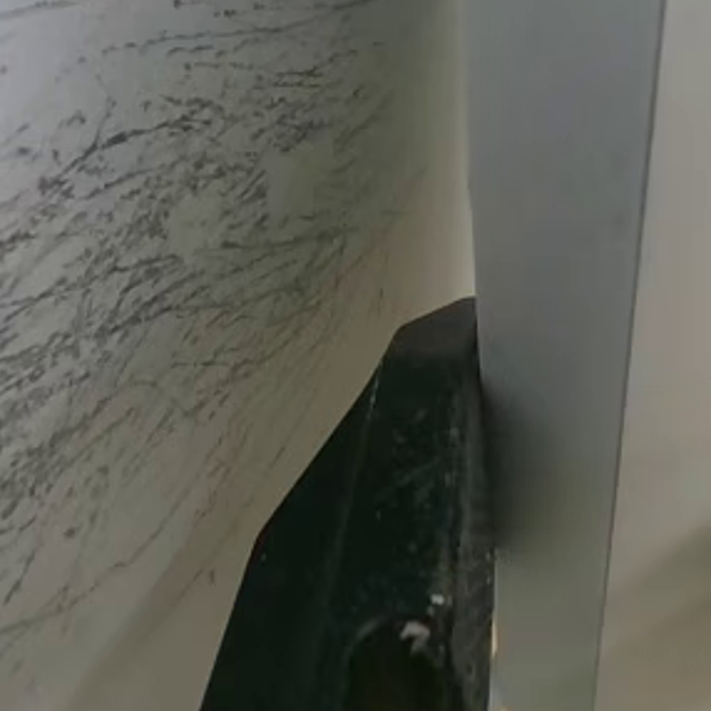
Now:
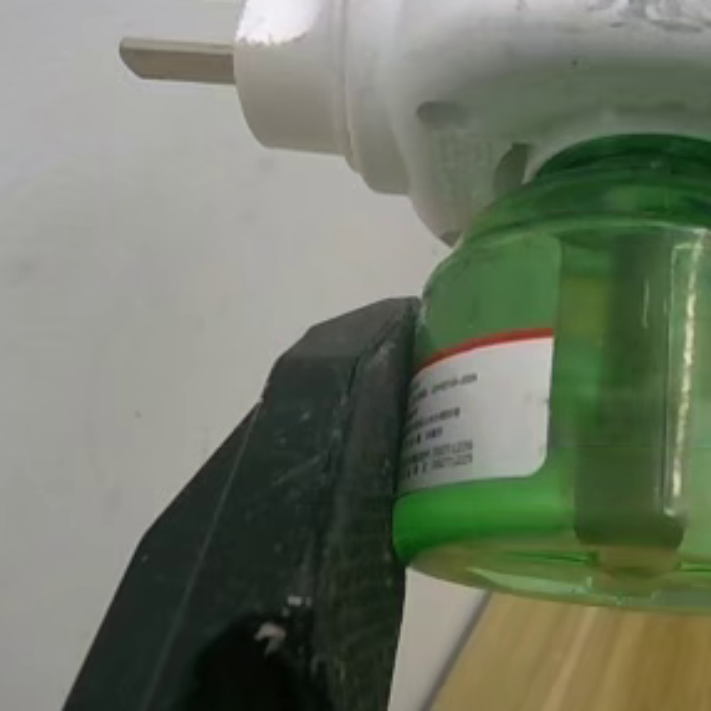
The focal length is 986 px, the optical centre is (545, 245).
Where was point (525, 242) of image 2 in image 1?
moved
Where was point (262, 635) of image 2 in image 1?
on the gripper
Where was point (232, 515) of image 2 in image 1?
on the gripper
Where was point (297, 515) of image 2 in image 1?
on the gripper
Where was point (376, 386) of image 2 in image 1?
on the gripper
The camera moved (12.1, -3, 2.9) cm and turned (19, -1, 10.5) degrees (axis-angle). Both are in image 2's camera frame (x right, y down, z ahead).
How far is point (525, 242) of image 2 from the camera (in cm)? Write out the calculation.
In image 1: it moved, so can't triangulate
Depth by eye ≈ 7.5 cm
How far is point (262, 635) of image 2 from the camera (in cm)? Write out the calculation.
In image 1: it moves with the camera, so can't triangulate
Depth by eye ≈ 5.8 cm
